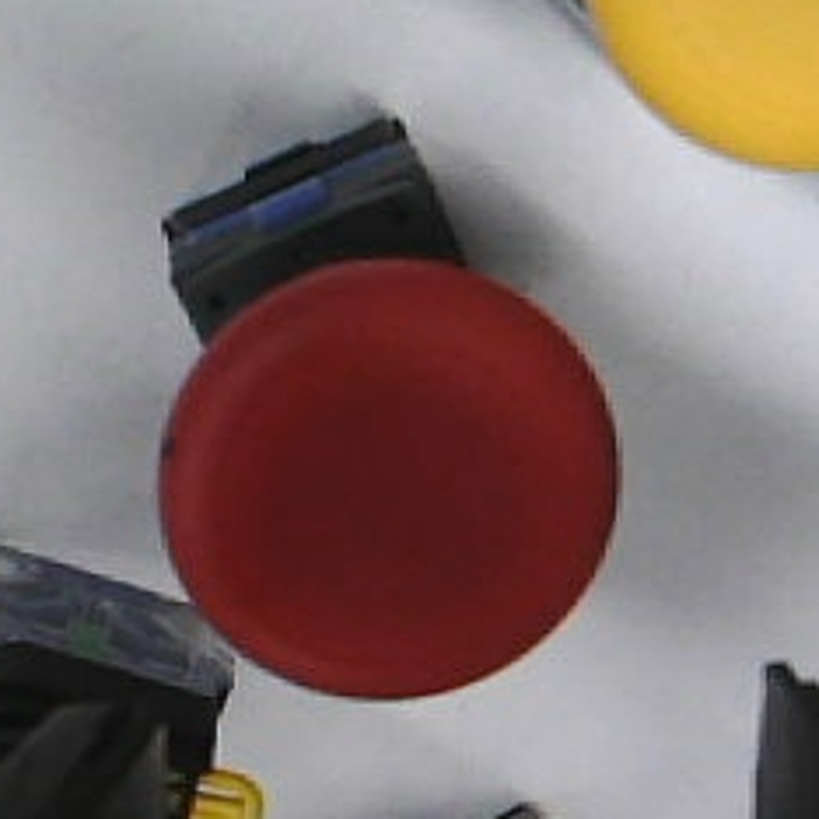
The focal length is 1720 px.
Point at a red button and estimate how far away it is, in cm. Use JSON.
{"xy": [390, 460], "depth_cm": 14.1}
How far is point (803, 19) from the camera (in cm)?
13.4
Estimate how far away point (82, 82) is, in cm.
20.3
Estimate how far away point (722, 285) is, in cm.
22.1
